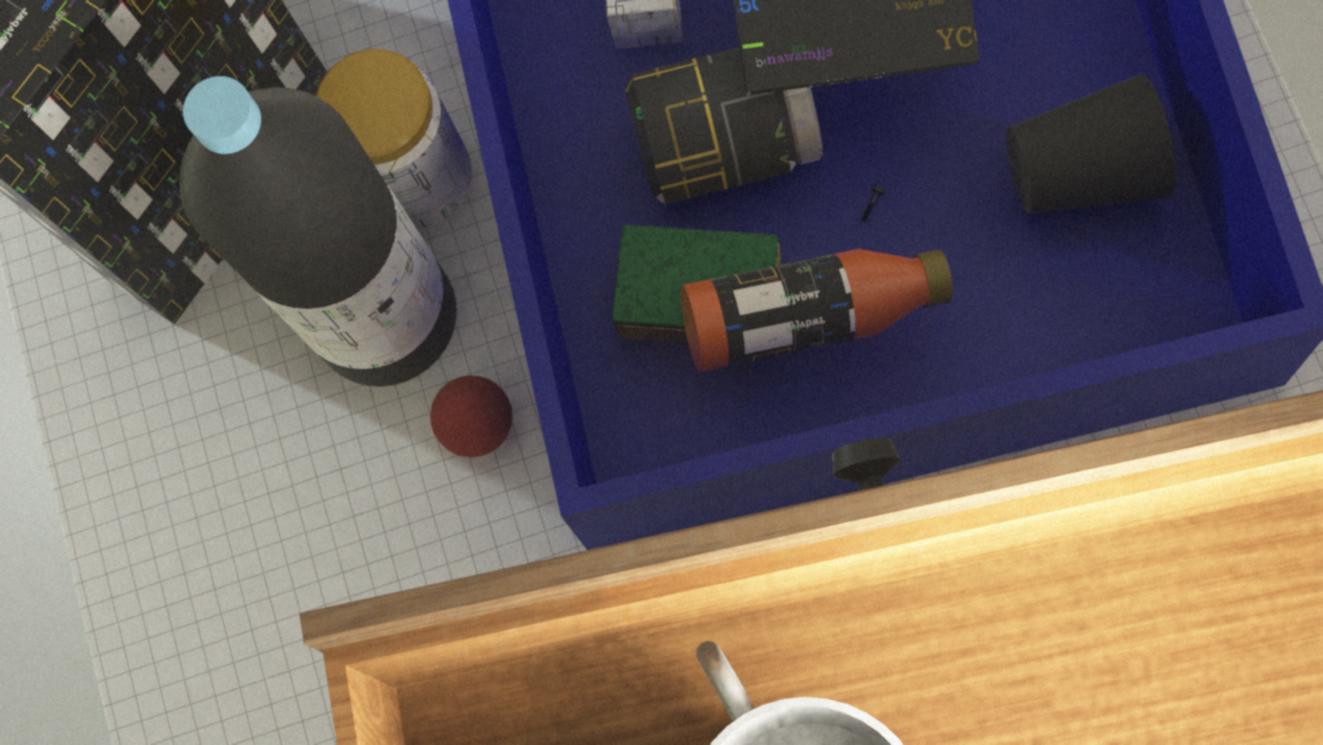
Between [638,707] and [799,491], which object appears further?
[799,491]

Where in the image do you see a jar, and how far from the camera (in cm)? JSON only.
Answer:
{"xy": [402, 130], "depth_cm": 104.8}

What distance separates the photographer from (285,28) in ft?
3.539

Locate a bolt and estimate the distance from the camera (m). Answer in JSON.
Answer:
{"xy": [876, 194], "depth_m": 1.127}

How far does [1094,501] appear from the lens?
73.4 cm

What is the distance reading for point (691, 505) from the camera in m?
1.025

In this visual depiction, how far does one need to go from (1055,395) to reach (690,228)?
26.2cm

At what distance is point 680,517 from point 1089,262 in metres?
0.280

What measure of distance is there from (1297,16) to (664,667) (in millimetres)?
1525

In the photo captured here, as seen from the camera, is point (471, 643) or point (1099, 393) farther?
point (1099, 393)

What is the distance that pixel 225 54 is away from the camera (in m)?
1.037

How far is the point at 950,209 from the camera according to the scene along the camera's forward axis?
1.125 metres

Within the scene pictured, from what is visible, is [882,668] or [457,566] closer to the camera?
[882,668]

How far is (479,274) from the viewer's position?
1146 mm

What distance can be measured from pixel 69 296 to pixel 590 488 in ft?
1.265

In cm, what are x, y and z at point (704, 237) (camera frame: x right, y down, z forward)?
(2.4, -7.6, 109.7)

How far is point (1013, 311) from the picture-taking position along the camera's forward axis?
3.627ft

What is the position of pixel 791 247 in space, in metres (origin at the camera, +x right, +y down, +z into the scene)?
(0.076, -0.073, 1.129)

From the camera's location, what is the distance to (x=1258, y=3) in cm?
209.2
